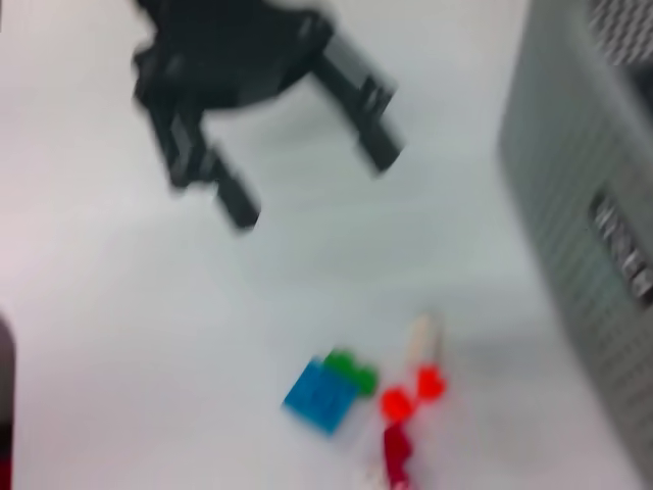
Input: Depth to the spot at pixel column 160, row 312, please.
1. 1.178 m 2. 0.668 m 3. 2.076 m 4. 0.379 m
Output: 4. 0.379 m
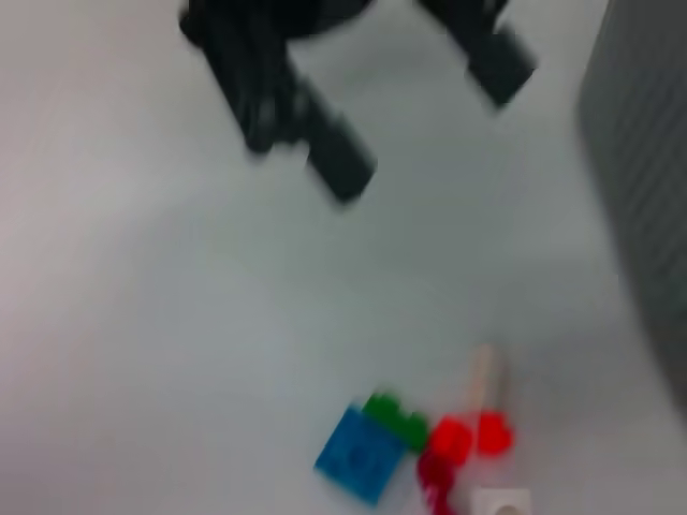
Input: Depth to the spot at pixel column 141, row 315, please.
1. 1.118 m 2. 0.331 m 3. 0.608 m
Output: 2. 0.331 m
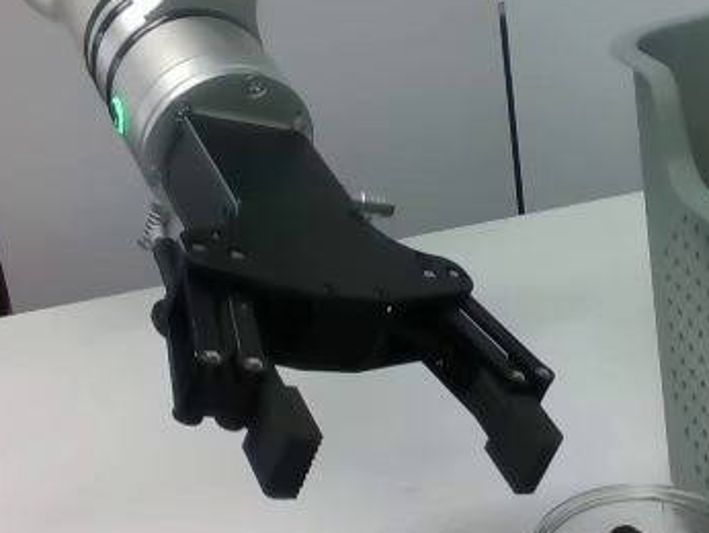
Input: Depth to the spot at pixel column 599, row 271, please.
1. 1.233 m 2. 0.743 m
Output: 2. 0.743 m
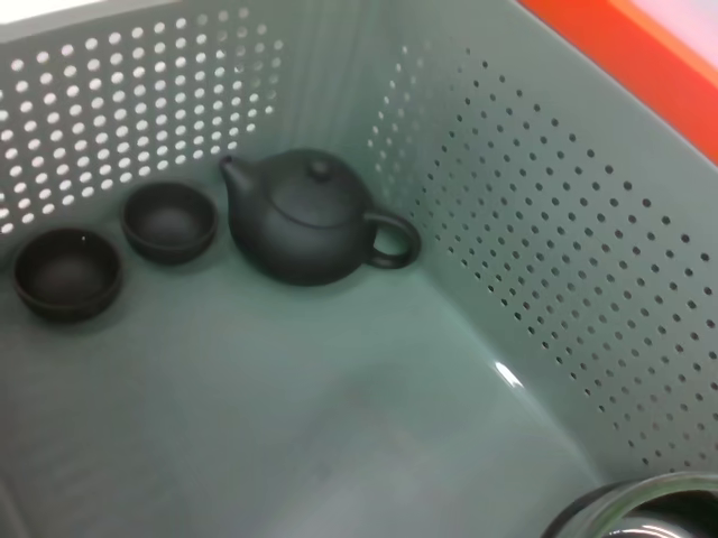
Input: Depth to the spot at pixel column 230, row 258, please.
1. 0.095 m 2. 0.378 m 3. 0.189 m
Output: 2. 0.378 m
